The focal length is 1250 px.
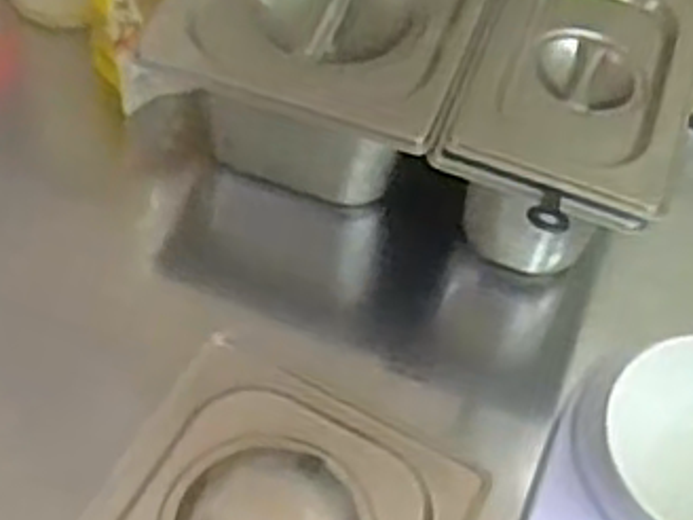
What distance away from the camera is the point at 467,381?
0.779 m

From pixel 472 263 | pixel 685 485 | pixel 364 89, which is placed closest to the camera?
pixel 685 485

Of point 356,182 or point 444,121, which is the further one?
point 356,182

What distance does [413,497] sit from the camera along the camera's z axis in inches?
23.99

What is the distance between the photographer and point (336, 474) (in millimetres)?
614

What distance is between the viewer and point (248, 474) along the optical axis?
2.010 ft

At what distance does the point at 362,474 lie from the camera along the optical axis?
612 mm

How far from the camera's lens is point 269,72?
653 mm

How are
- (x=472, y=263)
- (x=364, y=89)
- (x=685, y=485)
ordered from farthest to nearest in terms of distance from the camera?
1. (x=472, y=263)
2. (x=364, y=89)
3. (x=685, y=485)

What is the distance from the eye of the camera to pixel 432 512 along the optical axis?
60.7 cm

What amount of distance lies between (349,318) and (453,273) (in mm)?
79

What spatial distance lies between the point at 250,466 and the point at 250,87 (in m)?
0.194

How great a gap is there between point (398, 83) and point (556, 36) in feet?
0.290

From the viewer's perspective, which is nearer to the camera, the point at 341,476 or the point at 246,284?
the point at 341,476

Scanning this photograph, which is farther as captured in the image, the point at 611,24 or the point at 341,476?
the point at 611,24

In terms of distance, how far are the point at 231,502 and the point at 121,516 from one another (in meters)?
0.053

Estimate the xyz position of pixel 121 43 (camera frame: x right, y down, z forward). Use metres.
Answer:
(-0.124, -0.119, 0.686)

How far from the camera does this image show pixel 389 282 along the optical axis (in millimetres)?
749

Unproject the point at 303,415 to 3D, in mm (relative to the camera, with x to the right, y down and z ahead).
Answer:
(-22, 78, 629)

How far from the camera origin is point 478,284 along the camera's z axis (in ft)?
2.366

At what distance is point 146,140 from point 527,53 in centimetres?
24.6

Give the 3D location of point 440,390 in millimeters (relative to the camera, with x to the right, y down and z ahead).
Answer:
(58, 81, 776)

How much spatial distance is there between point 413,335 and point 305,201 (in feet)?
0.350
